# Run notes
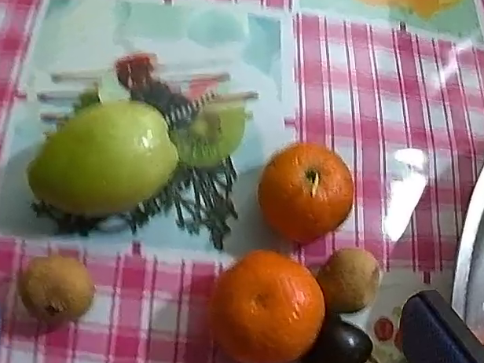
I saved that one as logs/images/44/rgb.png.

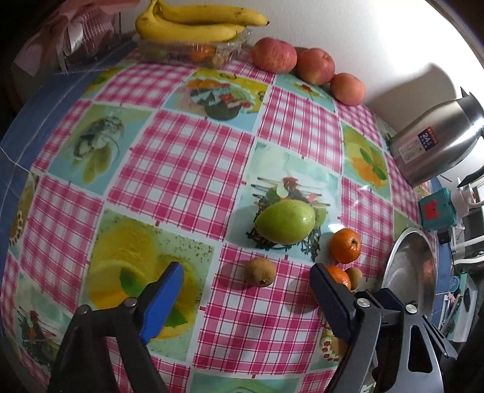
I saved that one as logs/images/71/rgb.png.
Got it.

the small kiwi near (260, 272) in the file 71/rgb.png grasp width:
2.7 centimeters.
